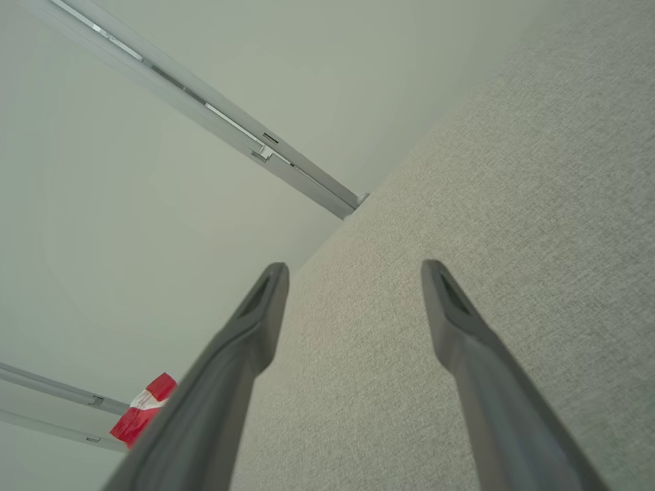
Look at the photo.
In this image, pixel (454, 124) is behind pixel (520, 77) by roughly 2.0 inches.
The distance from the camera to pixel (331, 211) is 31.2 inches.
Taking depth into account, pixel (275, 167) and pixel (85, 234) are 17.7 inches apart.
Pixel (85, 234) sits 29.9 inches from the camera.
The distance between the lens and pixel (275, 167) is 28.5 inches.
